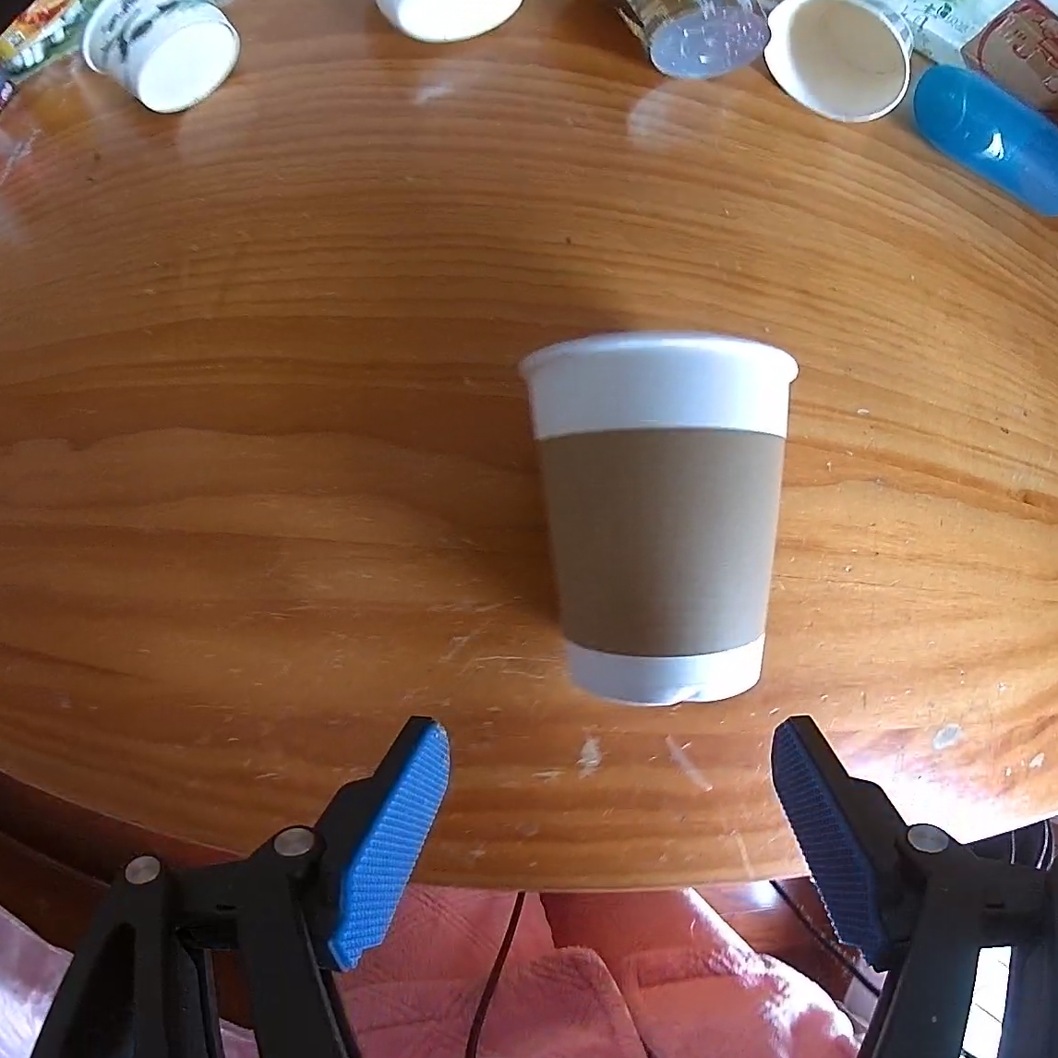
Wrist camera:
- Compute the real length of the brown paper cup. Report lengths in millimeters. No need to be exact. Write numbers in words.
- Eighty-six millimetres.
- width of the brown paper cup? Report lengths in millimeters. No need to be exact. Write numbers in words.
- Fifty-six millimetres.
- Say the depth of the brown paper cup. Report lengths in millimeters. No need to be exact. Write numbers in words.
- One hundred nineteen millimetres.
